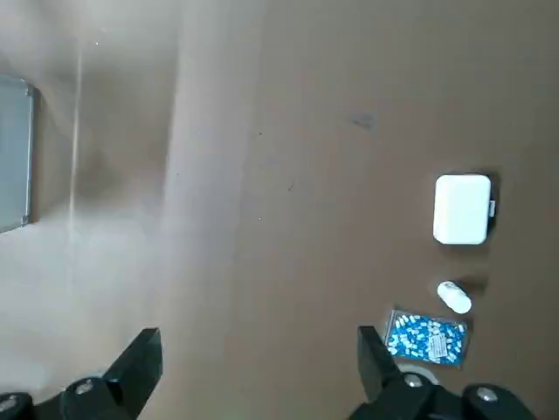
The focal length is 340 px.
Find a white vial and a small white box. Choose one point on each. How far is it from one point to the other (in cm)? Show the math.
White vial: at (449, 292), depth ≈ 54.5 cm
Small white box: at (463, 196), depth ≈ 51.5 cm
Offset across the image ≈ 15.5 cm
Depth offset = 54.5 − 51.5 = 3.0 cm
Total distance = √(offset across the image² + depth offset²) = √(15.5² + 3.0²) = 15.8 cm
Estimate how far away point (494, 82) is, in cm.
51.3
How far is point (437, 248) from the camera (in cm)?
56.4
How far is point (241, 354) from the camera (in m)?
0.62
